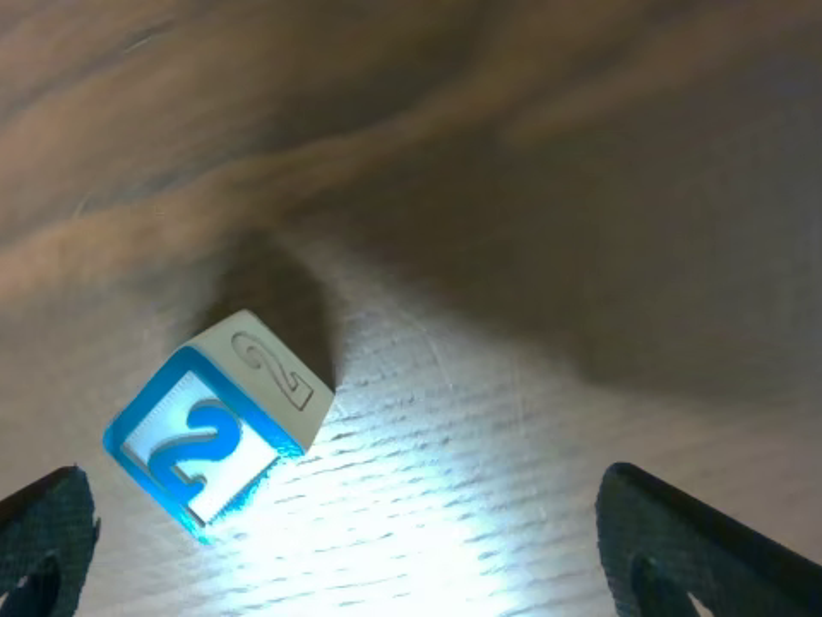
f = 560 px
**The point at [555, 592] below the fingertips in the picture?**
Yes

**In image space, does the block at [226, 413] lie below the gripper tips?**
No

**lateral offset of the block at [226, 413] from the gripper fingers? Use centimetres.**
Left 1.9 centimetres

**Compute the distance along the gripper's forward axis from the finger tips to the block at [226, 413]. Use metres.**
0.009 metres

